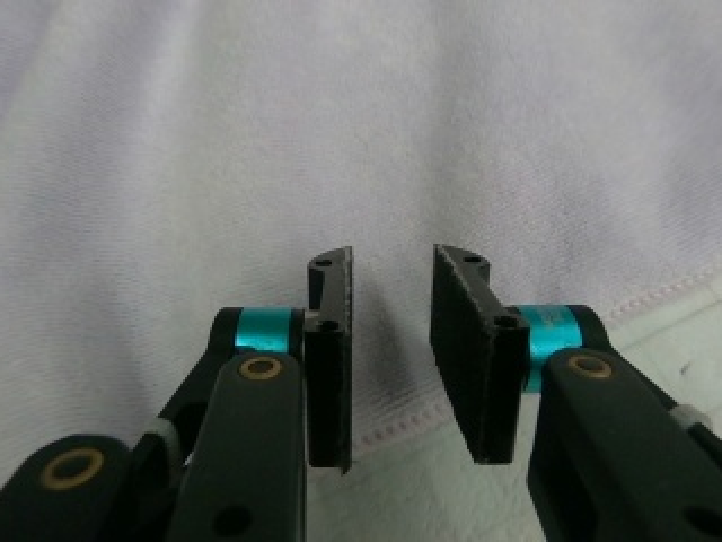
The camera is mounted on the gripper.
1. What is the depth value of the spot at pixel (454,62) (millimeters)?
About 145 mm.
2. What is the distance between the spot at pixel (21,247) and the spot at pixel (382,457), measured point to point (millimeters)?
About 104 mm.
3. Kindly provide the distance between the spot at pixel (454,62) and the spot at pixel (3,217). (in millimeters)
About 132 mm.
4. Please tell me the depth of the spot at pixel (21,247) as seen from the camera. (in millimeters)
About 121 mm.
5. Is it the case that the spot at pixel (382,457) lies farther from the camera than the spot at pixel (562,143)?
No.
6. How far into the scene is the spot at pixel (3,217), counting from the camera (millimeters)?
About 124 mm.
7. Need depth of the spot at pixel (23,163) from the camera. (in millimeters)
About 131 mm.
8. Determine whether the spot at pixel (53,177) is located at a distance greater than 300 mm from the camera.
No.
